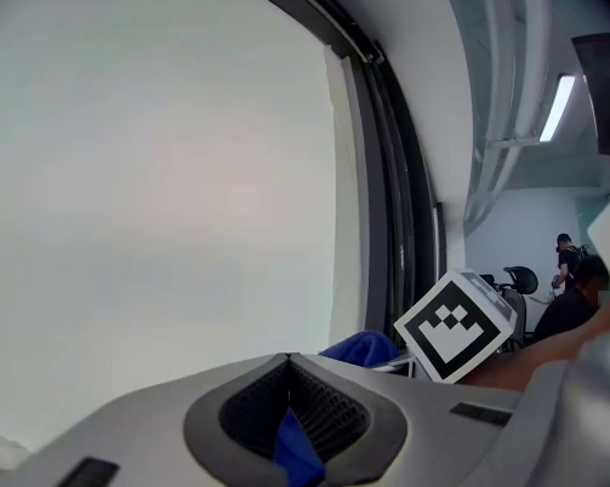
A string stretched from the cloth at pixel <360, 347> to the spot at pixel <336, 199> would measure 226 millimetres.
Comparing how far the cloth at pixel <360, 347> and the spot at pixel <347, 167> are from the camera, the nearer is the cloth at pixel <360, 347>.
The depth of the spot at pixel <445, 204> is 1685 millimetres.
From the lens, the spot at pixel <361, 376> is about 71 millimetres away.
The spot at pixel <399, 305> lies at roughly 286 millimetres from the camera.
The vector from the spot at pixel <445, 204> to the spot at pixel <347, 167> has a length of 1951 millimetres.
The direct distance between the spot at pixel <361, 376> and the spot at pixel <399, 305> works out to 258 millimetres.
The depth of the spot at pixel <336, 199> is 306 millimetres.
